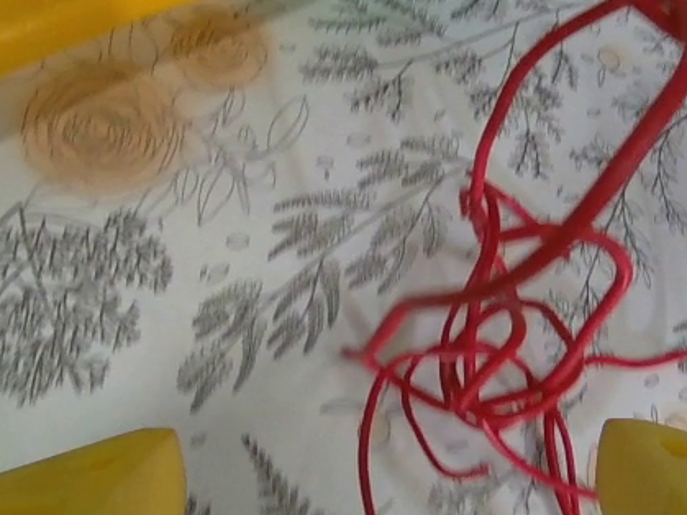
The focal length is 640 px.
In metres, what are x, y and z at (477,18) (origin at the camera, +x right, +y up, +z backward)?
(0.047, 0.083, -0.216)

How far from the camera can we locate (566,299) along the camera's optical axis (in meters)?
0.182

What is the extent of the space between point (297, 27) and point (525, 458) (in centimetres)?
14.1

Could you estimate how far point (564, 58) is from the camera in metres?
0.219

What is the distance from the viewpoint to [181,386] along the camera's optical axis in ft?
0.490

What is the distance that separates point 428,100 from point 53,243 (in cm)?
11.4

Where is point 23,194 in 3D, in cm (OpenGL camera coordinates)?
(-7.7, 1.5, -15.7)

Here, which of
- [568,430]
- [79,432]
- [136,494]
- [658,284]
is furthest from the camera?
[658,284]

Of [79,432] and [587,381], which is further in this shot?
[587,381]

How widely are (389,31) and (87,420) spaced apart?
0.143m

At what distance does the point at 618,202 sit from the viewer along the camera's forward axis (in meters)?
0.200

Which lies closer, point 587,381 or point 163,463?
point 163,463

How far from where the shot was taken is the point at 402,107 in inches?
7.64

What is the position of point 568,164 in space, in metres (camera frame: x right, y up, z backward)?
(0.073, 0.030, -0.201)

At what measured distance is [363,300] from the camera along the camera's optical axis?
16.8 centimetres

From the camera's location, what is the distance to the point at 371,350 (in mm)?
163

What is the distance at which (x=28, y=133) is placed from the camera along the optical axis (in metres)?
0.163

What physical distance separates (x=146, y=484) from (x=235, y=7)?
0.498 ft

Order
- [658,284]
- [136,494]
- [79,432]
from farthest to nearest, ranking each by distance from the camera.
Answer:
[658,284], [79,432], [136,494]

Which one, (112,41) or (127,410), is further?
(112,41)

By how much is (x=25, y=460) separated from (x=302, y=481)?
0.058 m

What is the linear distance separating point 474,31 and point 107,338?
0.152m

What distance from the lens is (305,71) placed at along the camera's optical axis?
190 millimetres
